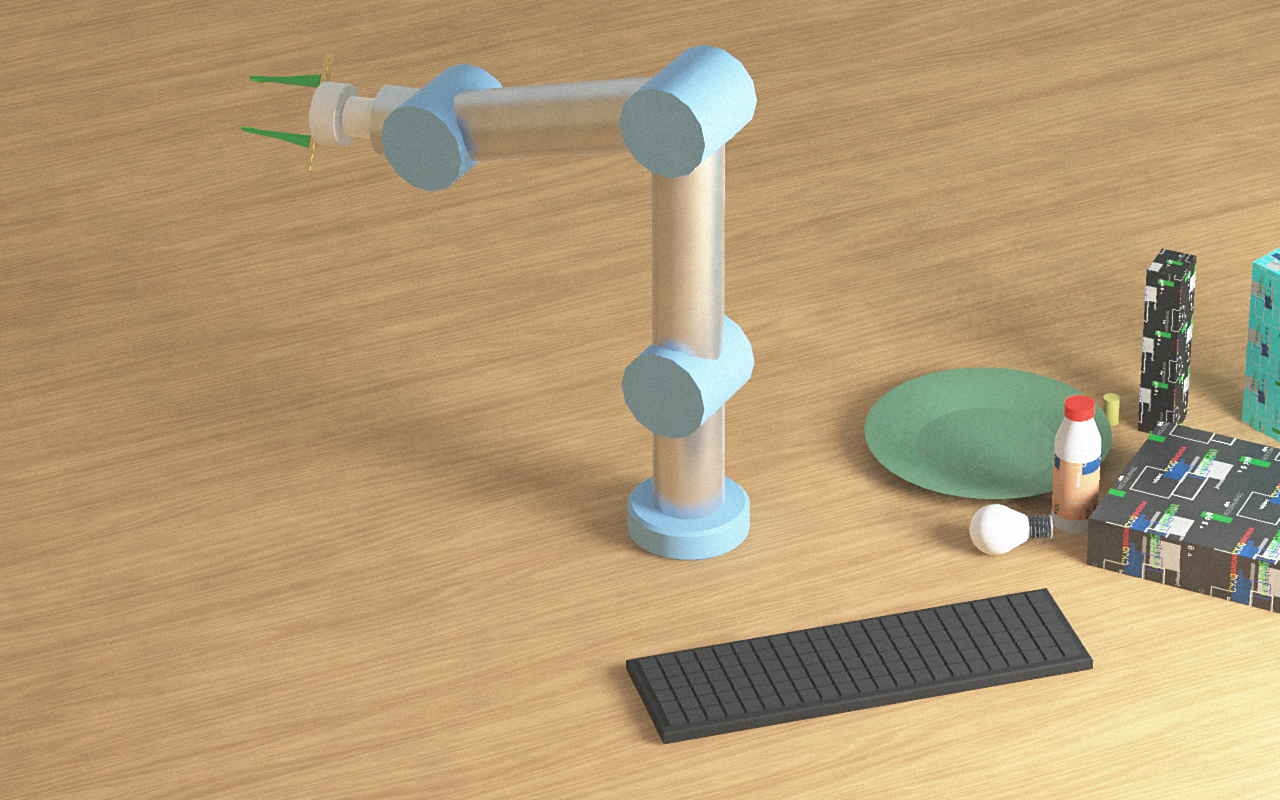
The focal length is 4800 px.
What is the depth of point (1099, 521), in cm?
478.0
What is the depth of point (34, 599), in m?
4.776
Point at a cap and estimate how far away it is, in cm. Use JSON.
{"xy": [1111, 408], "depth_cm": 502.5}
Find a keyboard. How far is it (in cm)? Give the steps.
Pixel: (856, 665)
Edges: (643, 702), (1071, 628)
Size in pixels = √((1071 − 643)² + (702 − 628)²) = 434 px
True size ≈ 43.3 cm
Distance from the camera = focal length × true size / size in pixels = 4800 × 43.3 / 434 = 478.9 cm
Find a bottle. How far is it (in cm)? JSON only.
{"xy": [1076, 466], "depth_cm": 482.2}
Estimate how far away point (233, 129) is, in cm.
560.4
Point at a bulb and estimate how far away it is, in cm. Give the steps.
Pixel: (1006, 528)
Edges: (970, 529), (1052, 529)
Size in pixels = 1052 − 970 = 82 px
True size ≈ 8.4 cm
Distance from the camera = focal length × true size / size in pixels = 4800 × 8.4 / 82 = 491.7 cm
